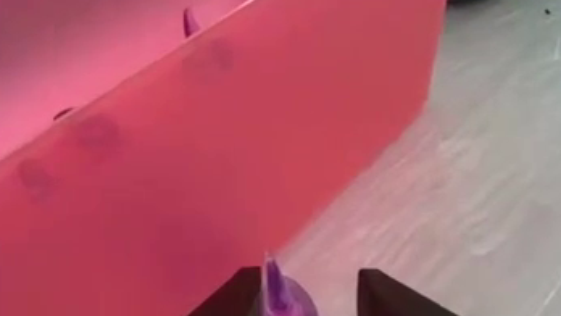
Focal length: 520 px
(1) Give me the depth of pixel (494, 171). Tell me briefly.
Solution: Depth: 0.144 meters.
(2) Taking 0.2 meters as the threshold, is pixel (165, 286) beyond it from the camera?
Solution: nope
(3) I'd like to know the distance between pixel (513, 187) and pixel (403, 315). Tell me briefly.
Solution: Around 0.073 meters.
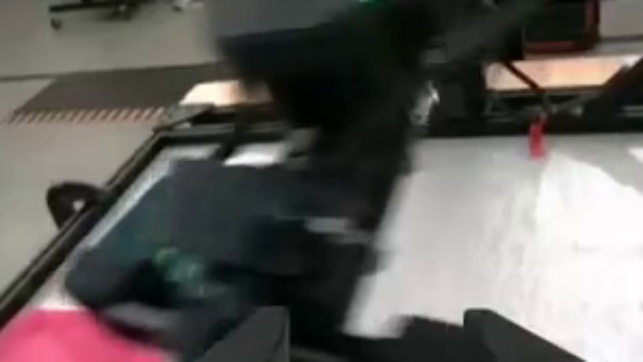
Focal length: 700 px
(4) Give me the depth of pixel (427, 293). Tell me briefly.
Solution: Depth: 0.546 meters.
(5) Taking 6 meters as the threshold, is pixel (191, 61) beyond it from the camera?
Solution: nope
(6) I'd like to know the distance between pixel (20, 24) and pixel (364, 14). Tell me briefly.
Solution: Around 5.083 meters.
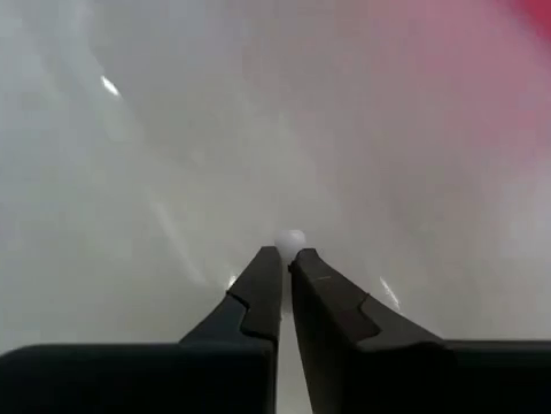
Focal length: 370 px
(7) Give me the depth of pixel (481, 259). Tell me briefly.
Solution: Depth: 0.130 meters.
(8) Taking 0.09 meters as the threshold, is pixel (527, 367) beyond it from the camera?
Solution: nope
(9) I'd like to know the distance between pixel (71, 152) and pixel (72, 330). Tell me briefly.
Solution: Around 0.070 meters.
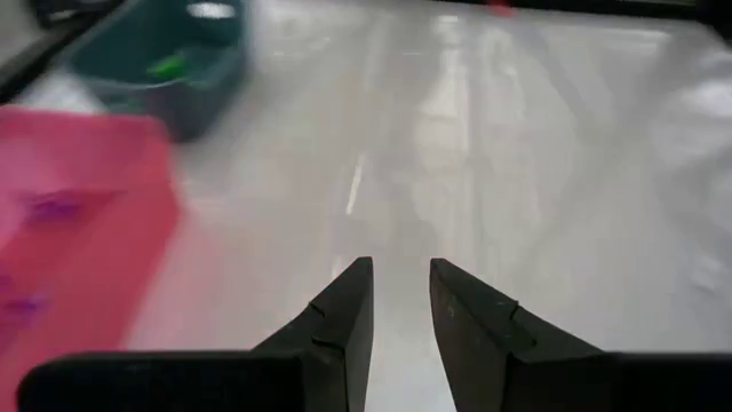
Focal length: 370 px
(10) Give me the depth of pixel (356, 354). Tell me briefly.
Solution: Depth: 0.068 meters.
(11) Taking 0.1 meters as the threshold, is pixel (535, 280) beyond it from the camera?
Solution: yep
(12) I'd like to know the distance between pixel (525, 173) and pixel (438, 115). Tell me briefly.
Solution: Around 0.093 meters.
